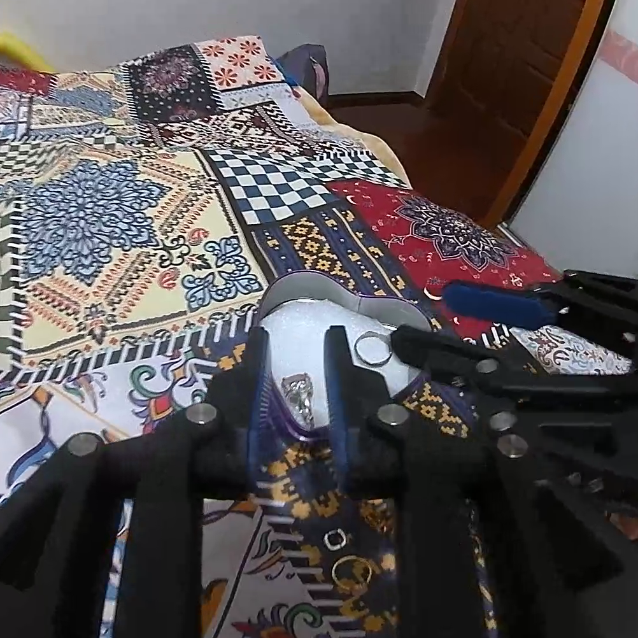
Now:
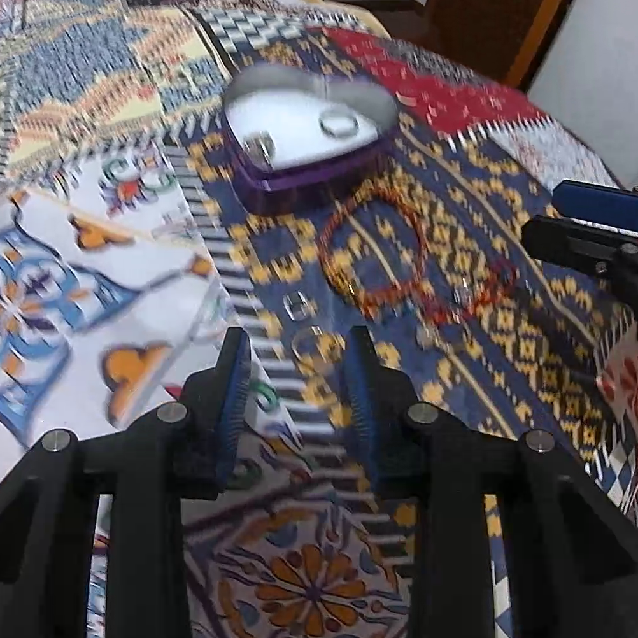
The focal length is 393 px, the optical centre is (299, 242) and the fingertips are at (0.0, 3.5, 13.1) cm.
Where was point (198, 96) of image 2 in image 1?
[223, 291]
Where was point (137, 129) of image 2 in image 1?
[163, 330]
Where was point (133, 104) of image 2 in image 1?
[154, 293]
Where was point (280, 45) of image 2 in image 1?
[305, 220]
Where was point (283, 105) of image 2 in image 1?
[315, 321]
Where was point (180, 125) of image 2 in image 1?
[207, 328]
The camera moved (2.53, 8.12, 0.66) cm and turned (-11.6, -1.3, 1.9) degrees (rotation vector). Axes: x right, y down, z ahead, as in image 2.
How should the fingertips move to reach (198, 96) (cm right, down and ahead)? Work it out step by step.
Match in image 1: (223, 291)
Lens distortion: too large to triangulate
Depth: about 24.8 cm
Right of the camera: about -6.9 cm
Down from the camera: about -9.9 cm
Offset = (right, down, depth) - fingertips = (-6.9, -9.9, 24.8) - (0.0, 3.5, 13.1) = (-6.9, -13.4, 11.7) cm
Between the fingers? no
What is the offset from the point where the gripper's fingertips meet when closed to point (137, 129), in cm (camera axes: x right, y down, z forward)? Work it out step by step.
Match in image 1: (163, 330)
Lens distortion: too large to triangulate
Depth: about 22.8 cm
Right of the camera: about -10.3 cm
Down from the camera: about -7.2 cm
Offset = (right, down, depth) - fingertips = (-10.3, -7.2, 22.8) - (0.0, 3.5, 13.1) = (-10.3, -10.7, 9.7) cm
Between the fingers? no
